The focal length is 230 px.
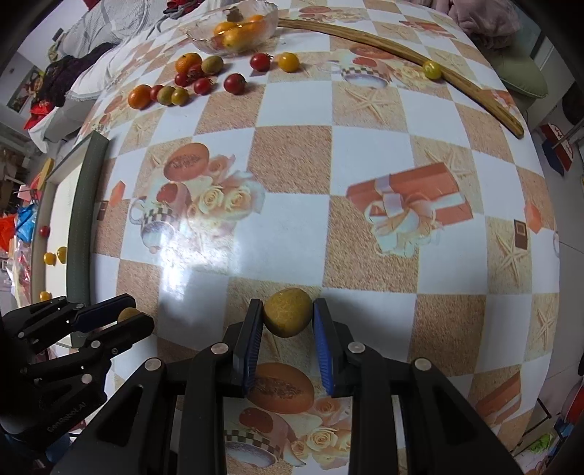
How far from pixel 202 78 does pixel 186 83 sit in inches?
1.67

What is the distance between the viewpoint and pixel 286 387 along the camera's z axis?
0.446 feet

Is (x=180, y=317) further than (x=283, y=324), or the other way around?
(x=180, y=317)

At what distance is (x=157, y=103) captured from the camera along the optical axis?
0.215 meters

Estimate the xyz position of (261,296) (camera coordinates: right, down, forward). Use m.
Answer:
(-0.017, 0.032, 0.151)

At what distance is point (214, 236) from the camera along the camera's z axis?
164 mm

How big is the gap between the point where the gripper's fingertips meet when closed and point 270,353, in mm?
39

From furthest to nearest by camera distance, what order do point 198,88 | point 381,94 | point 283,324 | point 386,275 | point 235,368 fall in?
point 198,88
point 381,94
point 386,275
point 283,324
point 235,368

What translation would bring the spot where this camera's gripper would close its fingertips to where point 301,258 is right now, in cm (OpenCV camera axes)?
(0.9, -3.0, 2.0)

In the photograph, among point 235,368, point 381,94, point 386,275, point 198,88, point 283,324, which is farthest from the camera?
point 198,88

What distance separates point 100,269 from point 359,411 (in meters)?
0.271

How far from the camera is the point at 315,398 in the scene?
0.130 meters

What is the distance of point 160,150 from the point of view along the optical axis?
0.194 meters

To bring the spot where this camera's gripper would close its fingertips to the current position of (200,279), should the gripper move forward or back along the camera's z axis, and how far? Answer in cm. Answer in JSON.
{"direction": "forward", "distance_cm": 3.2}

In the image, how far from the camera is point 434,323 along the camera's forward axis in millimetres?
125

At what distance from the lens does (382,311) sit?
13.4 centimetres

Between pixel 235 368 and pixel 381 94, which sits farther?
pixel 381 94

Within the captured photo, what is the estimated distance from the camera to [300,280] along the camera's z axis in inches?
5.81

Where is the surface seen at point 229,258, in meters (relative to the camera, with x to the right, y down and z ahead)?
(-0.041, 0.007, 0.159)

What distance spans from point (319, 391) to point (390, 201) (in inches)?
5.56

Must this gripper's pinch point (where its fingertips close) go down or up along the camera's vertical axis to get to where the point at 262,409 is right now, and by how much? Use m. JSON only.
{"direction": "down", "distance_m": 0.081}

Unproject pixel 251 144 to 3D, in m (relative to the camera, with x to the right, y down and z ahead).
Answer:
(-0.029, -0.088, 0.172)

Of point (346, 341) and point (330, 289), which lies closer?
point (346, 341)

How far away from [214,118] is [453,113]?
23.9cm

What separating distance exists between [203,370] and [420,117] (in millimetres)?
233

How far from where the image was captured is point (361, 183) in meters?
0.150

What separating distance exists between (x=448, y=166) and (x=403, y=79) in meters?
0.110
